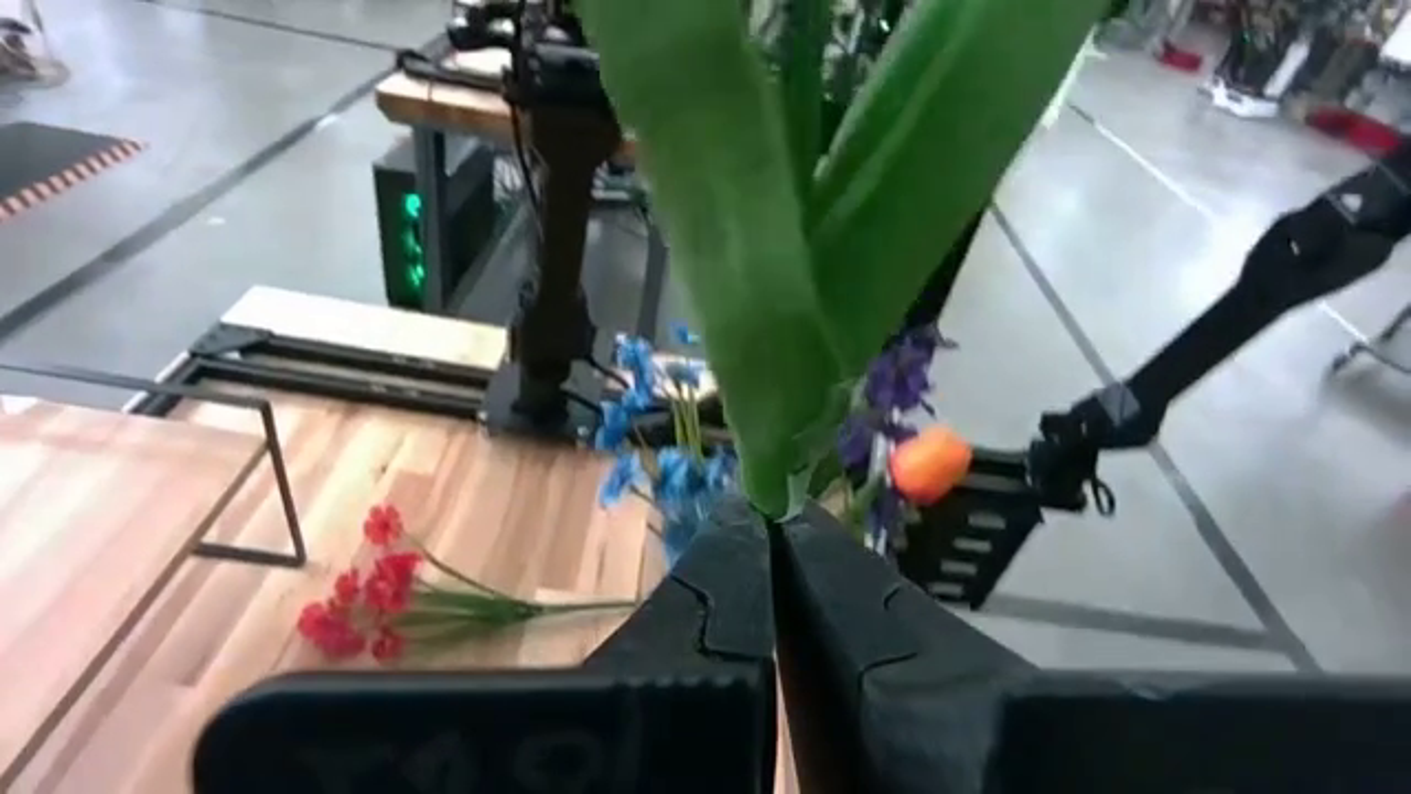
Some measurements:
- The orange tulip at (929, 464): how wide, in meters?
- It's about 0.045 m across.
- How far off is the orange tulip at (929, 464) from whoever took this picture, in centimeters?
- Estimated at 39.6 cm.
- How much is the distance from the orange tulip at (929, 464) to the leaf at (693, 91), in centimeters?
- roughly 35.1 cm
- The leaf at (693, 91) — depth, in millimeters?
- I'd say 74 mm.
